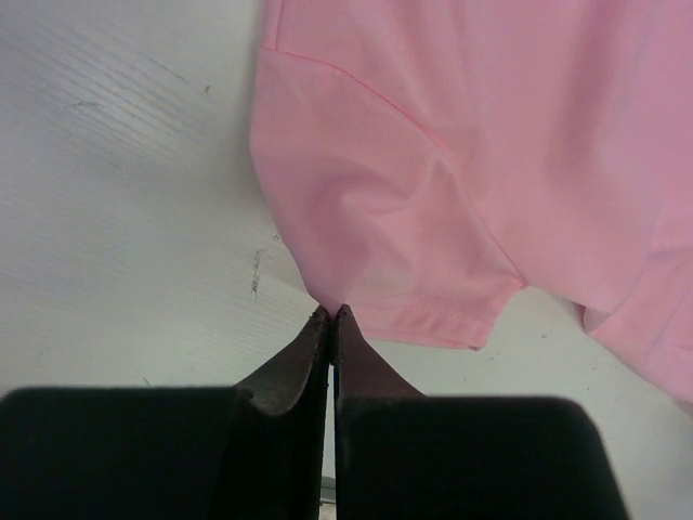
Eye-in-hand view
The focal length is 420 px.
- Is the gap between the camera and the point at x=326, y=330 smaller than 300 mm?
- Yes.
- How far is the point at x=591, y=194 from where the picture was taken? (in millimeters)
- I'd estimate 205 mm.
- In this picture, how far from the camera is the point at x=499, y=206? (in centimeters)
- 20.6 cm.
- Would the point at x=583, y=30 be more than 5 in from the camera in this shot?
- Yes.
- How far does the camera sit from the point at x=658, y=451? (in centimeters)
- I'd estimate 36.6 cm.
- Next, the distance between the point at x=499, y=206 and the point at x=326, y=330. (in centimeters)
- About 12.5 cm, straight-line.
